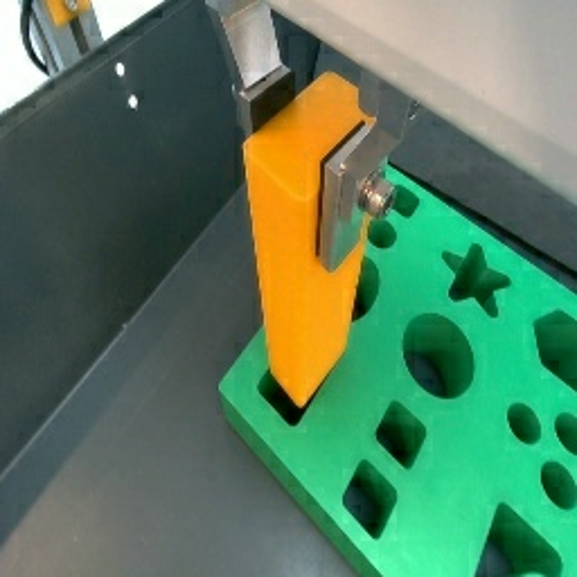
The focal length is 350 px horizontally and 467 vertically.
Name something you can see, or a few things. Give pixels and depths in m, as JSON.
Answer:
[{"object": "green block", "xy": [485, 429], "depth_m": 0.234}]

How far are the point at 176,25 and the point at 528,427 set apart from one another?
0.348 m

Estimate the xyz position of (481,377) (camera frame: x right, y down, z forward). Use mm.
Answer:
(143, 48, 250)

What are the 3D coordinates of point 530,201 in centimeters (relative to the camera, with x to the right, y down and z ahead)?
(25.3, -6.6, 35.4)

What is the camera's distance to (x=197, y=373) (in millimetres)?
298

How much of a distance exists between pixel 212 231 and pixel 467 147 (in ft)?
0.911

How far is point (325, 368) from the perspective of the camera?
0.223 metres

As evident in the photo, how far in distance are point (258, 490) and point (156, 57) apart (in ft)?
0.860

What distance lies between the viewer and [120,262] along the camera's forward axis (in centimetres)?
29.6

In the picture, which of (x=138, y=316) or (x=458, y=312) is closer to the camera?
(x=458, y=312)

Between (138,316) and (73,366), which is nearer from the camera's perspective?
(73,366)

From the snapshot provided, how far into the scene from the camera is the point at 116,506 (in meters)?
0.253

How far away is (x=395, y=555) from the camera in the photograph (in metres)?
0.201

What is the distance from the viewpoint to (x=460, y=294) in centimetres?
32.7

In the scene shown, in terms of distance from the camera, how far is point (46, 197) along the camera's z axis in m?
0.238

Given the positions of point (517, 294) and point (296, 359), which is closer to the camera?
point (296, 359)

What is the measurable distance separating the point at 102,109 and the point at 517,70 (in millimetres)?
265

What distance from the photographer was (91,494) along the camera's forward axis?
0.256 m
